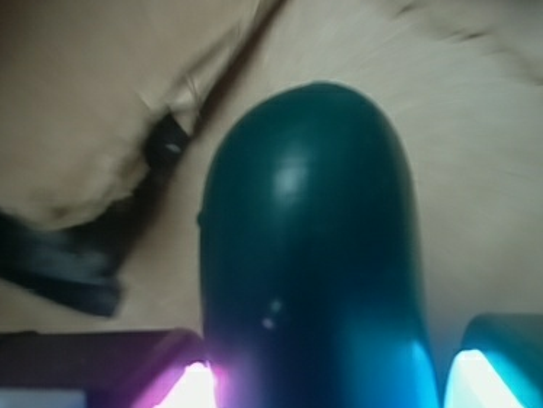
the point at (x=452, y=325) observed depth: 10 cm
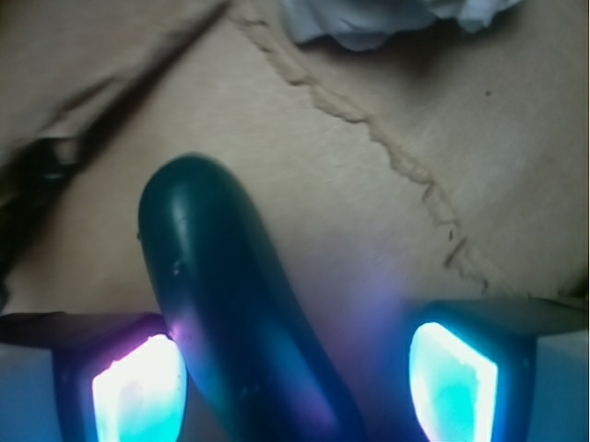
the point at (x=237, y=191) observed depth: 6 cm
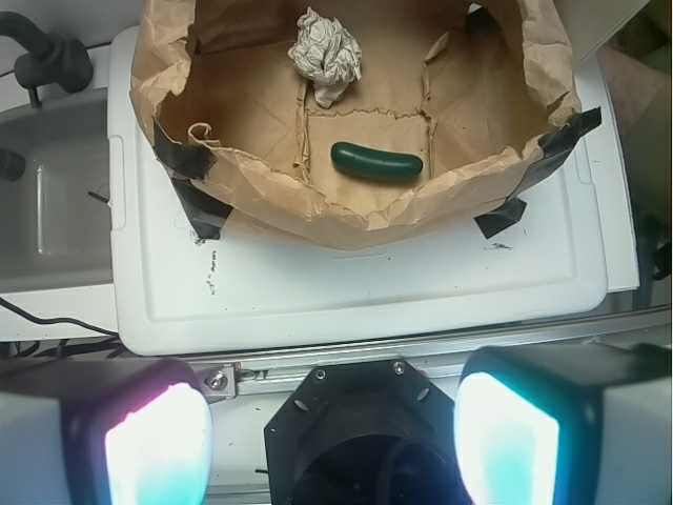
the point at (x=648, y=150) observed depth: 28 cm
